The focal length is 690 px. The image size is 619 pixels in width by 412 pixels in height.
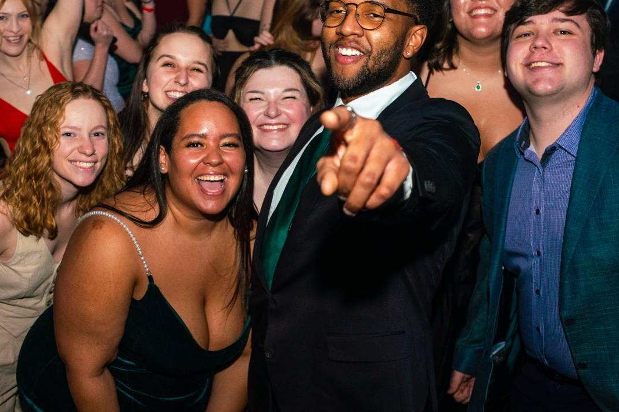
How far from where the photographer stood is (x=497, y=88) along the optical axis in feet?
8.65

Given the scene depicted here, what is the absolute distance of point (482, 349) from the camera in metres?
2.22

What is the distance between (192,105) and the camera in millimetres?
1817

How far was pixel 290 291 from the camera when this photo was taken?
5.46ft

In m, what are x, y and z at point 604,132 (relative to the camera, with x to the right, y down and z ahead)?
(0.75, -0.19, 1.78)

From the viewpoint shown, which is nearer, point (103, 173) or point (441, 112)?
point (441, 112)

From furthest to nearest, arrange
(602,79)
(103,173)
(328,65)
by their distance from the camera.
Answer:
1. (602,79)
2. (103,173)
3. (328,65)

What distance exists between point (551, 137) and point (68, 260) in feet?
4.39

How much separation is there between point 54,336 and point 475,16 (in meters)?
1.79

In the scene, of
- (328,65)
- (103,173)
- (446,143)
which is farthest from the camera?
(103,173)

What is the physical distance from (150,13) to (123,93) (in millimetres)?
564

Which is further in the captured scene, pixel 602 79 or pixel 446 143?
pixel 602 79

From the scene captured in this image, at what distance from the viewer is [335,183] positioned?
1.04 m

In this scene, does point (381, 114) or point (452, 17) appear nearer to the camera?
point (381, 114)

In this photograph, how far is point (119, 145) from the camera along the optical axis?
228 cm

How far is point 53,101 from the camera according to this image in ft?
6.93

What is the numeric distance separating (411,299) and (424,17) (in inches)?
27.9

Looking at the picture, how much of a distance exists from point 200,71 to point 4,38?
92 cm

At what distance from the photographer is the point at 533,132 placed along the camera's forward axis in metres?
1.99

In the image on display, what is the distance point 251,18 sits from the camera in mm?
4118

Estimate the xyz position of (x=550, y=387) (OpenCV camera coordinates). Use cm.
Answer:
(69, 52, 202)

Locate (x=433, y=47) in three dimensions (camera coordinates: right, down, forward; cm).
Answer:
(49, -63, 271)

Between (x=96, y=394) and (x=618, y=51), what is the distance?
2.63m
